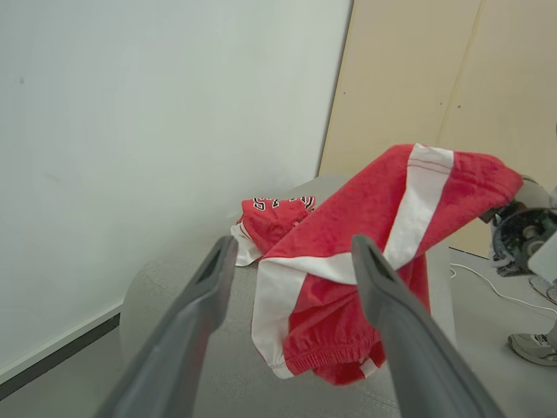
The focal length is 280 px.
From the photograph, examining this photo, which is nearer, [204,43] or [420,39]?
[204,43]

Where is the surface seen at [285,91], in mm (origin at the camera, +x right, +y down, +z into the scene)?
(30, -479, 1168)

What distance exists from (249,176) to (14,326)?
31.58 inches

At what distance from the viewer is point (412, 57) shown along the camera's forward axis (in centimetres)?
124.3

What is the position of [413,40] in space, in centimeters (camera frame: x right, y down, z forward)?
(58.9, -73.7, 122.3)

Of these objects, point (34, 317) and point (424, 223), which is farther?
point (34, 317)

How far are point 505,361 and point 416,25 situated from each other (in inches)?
52.12

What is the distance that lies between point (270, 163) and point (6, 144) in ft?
2.92

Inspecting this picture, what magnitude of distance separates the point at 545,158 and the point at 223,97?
1.30 metres

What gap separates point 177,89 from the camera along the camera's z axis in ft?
2.35

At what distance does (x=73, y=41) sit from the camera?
49.6cm

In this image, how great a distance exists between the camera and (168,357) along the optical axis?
0.06 meters

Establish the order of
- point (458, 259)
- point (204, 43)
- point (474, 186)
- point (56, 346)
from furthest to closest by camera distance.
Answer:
point (458, 259) > point (204, 43) > point (56, 346) > point (474, 186)

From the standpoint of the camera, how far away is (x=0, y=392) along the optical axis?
0.53 metres

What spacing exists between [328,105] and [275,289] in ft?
5.11

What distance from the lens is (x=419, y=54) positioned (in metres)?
1.23

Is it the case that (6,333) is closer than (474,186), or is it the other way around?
(474,186)

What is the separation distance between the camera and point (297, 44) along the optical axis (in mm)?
1149

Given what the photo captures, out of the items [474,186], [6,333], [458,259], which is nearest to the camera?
[474,186]

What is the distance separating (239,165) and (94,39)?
1.902 ft

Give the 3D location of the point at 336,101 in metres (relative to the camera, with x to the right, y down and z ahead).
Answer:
(0.304, -0.561, 1.483)

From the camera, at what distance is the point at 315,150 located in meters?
1.65

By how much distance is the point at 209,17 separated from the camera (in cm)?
73.3
